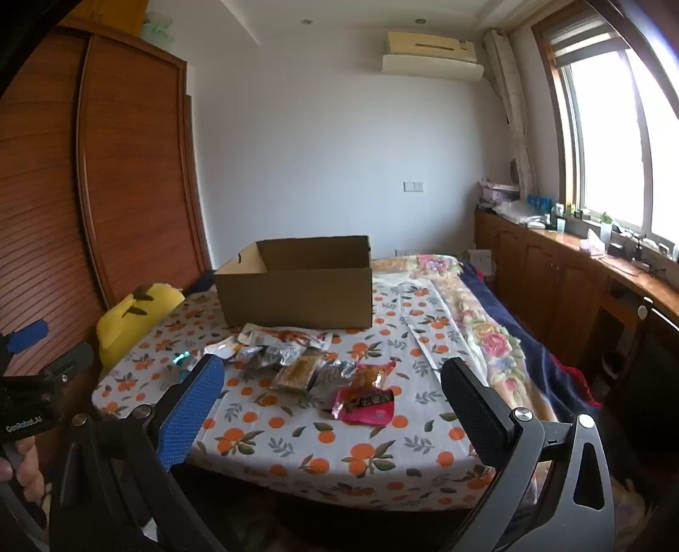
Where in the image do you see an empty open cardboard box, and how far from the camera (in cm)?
[297,282], 45.9 cm

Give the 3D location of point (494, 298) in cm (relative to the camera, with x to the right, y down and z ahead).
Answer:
(76.1, 8.1, 105.9)

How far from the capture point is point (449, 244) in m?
2.23

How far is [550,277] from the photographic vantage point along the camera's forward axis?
1113 mm

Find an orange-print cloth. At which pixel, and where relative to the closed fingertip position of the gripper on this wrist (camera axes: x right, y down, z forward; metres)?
(339, 449), offset (0.007, 0.158, 0.127)

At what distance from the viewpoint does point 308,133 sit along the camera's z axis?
1.94m

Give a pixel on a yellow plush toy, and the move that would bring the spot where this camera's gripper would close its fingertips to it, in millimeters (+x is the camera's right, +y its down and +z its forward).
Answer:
(131, 317), offset (-654, 81, 529)

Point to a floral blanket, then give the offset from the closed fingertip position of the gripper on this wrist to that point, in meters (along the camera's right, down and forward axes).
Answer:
(479, 322), offset (0.553, 0.120, 0.740)

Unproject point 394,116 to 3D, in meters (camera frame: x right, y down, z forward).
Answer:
(0.520, -1.375, 1.835)

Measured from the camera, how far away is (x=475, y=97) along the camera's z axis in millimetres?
1651

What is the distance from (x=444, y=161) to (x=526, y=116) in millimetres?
895

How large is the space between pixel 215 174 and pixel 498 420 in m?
2.57

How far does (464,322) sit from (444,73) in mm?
2049

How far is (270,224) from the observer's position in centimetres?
228.3

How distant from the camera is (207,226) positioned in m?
2.32

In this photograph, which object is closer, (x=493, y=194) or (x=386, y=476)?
(x=386, y=476)

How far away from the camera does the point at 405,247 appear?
2.28 metres

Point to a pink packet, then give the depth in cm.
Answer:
(367, 406), 30.9 cm

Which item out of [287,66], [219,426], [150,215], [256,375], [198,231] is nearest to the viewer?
[219,426]

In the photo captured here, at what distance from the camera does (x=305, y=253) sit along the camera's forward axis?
0.68m

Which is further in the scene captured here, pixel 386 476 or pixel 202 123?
pixel 202 123

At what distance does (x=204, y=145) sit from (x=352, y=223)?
1.60 metres
